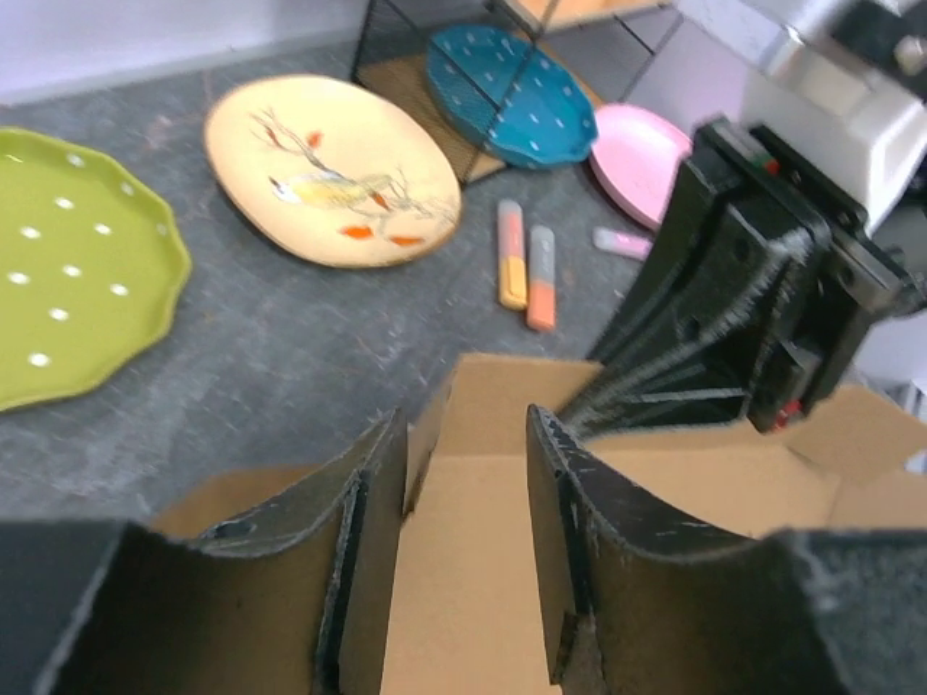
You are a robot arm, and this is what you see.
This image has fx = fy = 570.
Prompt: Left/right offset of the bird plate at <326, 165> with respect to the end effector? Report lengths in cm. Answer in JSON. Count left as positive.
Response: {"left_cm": 11.7}

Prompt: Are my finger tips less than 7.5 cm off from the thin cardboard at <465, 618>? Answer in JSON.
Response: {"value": false}

